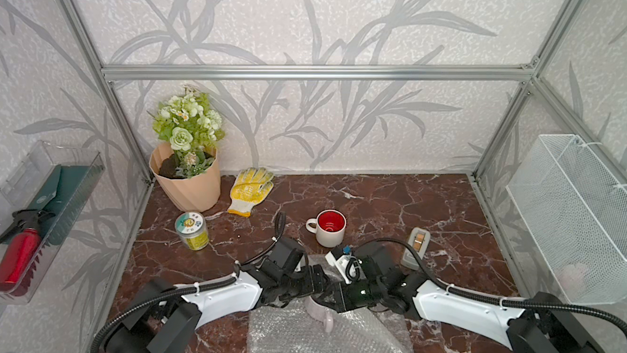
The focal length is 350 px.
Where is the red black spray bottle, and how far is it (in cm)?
(21, 242), 61.2 cm
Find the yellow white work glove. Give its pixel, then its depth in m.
(251, 187), 1.162 m
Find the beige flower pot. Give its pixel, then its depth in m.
(202, 192), 1.008 m
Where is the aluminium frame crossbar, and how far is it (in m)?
(112, 73), 0.952 m
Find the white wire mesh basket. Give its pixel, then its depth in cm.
(608, 246), 61.5 cm
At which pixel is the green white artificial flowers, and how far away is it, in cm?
(193, 131), 96.7 cm
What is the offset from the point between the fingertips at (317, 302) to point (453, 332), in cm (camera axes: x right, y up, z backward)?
34.8, -8.9, -4.5
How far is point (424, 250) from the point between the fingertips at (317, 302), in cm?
37.0
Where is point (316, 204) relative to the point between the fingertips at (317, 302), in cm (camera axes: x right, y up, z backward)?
1.3, 23.3, -30.8
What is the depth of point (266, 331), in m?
0.864
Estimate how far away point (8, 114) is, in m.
0.685
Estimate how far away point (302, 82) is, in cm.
100.8
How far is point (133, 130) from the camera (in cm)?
110.9
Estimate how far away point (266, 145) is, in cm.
118.5
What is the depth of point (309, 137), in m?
1.159
